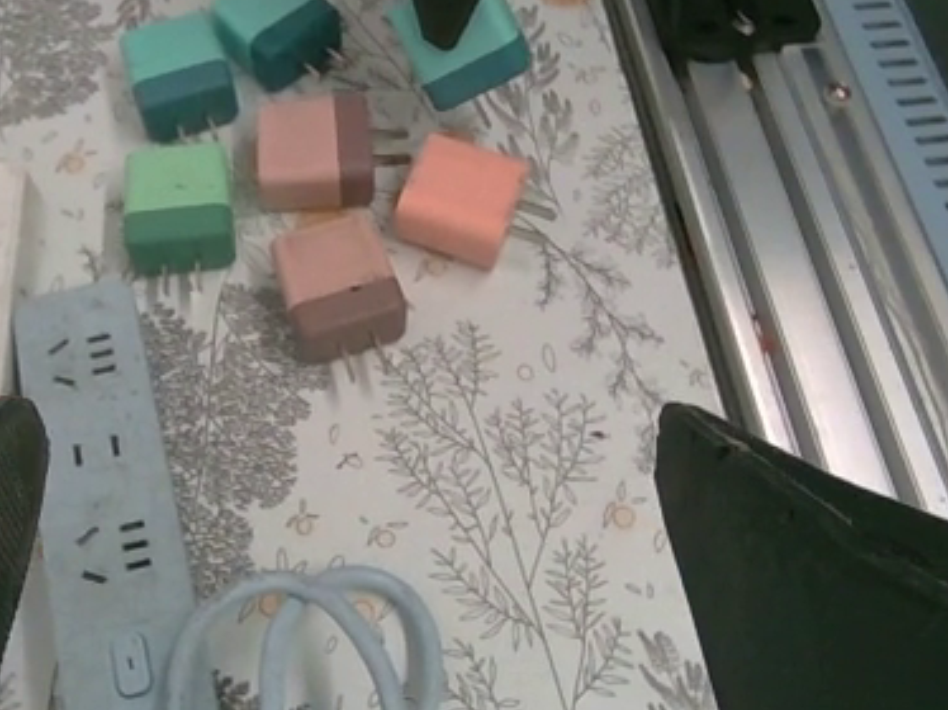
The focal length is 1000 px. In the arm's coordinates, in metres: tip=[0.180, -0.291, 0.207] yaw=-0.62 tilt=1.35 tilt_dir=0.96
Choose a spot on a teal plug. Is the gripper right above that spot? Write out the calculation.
Teal plug: pixel (462, 49)
Where the gripper would land: (378, 633)
Offset right in the picture ≈ 0.037 m
Offset up in the picture ≈ 0.215 m
Picture right, in the arm's axes = (cos(yaw), sin(yaw)) = (cos(-0.62), sin(-0.62)) = (0.814, -0.581)
Picture up, in the arm's axes = (-sin(yaw), cos(yaw)) = (0.581, 0.814)
Move = offset right × picture right + offset up × picture up = 0.037 × (0.814, -0.581) + 0.215 × (0.581, 0.814) = (0.155, 0.154) m
New position = tip + move = (0.180, -0.291) + (0.155, 0.154) = (0.335, -0.137) m
Length of the move = √(0.155² + 0.154²) = 0.218 m
Lined up (within 0.02 m)? 0.218 ≥ 0.02, so no
